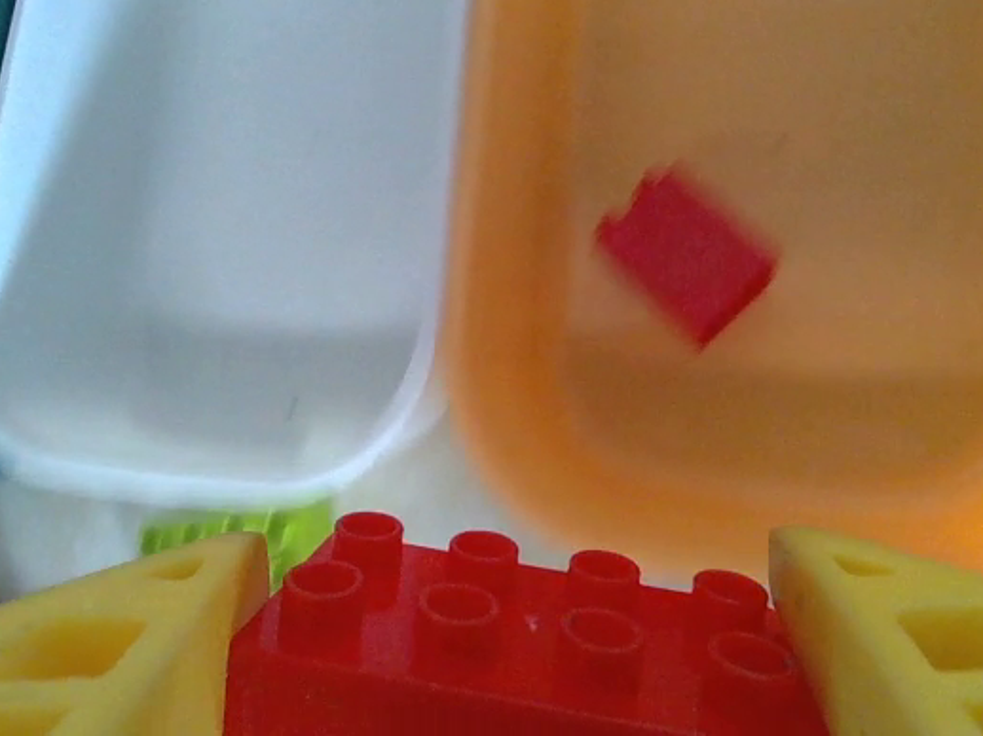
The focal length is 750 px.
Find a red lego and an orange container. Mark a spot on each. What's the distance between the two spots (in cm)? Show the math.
Red lego: pixel (384, 640), depth ≈ 6.8 cm
Orange container: pixel (843, 19), depth ≈ 23.3 cm
Offset in the image plane ≈ 16.7 cm
Depth offset = 23.3 − 6.8 = 16.5 cm
Straight-line distance = √(offset in the image plane² + depth offset²) = √(16.7² + 16.5²) = 23.5 cm
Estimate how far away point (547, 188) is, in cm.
24.1
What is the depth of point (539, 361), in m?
0.232
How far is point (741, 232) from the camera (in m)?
0.200
